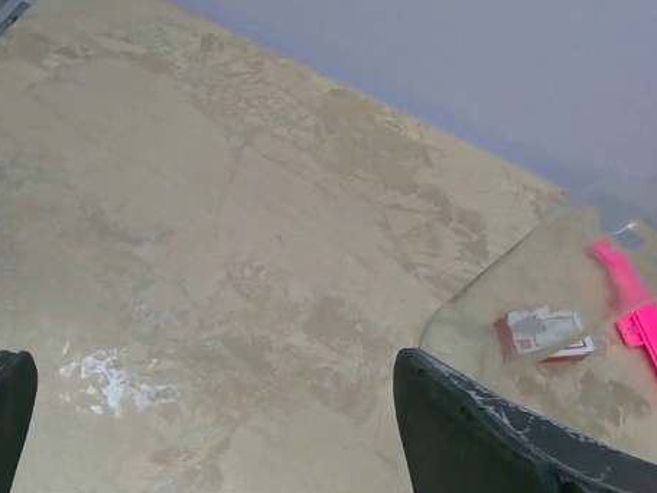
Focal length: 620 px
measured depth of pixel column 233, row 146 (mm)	509
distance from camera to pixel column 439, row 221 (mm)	541
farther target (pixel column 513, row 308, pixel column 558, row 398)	pixel column 558, row 398
